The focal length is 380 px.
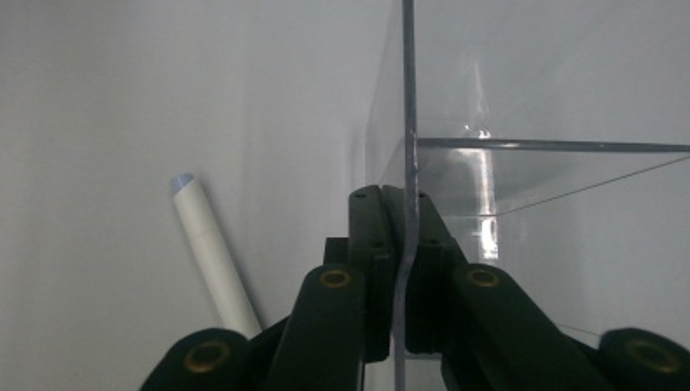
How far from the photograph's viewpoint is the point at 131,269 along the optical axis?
0.544ft

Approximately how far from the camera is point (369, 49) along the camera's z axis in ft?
0.650

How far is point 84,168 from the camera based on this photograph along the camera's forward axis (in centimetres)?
17.3

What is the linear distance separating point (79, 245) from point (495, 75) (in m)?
0.217

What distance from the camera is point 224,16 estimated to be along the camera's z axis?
0.637ft

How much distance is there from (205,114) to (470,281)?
0.511 feet

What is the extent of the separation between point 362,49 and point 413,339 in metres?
0.161

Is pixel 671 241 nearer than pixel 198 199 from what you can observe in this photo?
No

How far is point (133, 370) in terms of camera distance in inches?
6.22

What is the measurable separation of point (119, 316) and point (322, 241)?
0.302 ft

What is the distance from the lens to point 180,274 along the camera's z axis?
0.167 meters

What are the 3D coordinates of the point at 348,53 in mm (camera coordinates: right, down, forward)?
(2, -74, 197)

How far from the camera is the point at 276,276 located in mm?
171

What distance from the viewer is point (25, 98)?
6.95 inches

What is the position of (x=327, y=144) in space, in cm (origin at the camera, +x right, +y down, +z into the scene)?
(-0.8, -2.5, 18.6)

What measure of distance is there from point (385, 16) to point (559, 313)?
174 millimetres

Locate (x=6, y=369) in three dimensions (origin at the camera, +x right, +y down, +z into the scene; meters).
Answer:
(-0.137, 0.070, 0.153)

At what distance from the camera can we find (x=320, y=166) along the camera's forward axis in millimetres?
183

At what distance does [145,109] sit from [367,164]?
0.110 m
